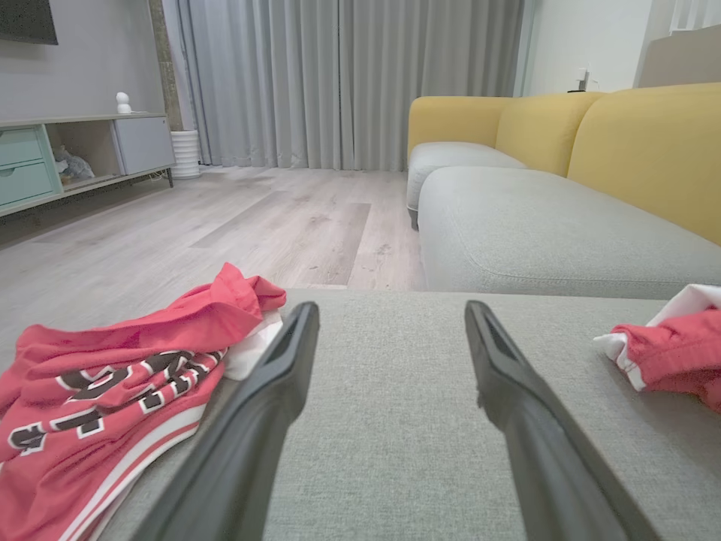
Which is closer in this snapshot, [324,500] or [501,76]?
[324,500]

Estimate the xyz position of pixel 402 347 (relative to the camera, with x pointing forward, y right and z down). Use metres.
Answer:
(0.317, 0.037, 0.068)

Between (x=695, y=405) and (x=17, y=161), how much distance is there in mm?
2320

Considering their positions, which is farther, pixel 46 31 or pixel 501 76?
pixel 501 76

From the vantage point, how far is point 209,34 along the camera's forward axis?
3405 millimetres

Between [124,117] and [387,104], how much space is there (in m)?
2.153

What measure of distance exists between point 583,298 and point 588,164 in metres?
1.180

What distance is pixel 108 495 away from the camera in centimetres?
19.8

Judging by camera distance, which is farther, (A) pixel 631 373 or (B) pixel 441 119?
(B) pixel 441 119

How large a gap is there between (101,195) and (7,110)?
0.718 metres

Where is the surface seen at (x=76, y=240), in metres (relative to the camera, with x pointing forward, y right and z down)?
(1.741, -1.290, -0.134)

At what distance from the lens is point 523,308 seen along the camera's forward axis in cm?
38.7

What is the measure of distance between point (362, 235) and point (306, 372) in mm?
1735

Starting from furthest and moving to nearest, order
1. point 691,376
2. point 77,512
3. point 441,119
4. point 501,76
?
point 501,76
point 441,119
point 691,376
point 77,512

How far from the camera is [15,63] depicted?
6.429 feet

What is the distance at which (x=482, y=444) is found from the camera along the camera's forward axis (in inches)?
8.55

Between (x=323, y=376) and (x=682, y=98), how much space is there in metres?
1.199

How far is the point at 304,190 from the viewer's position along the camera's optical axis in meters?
2.783

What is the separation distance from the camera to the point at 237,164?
383.0 cm

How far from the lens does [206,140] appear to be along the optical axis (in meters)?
3.760

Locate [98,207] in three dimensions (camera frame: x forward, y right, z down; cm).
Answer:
(229.0, -156.2, -37.8)

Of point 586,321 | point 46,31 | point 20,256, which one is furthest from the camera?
point 46,31

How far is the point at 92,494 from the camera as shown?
199 millimetres
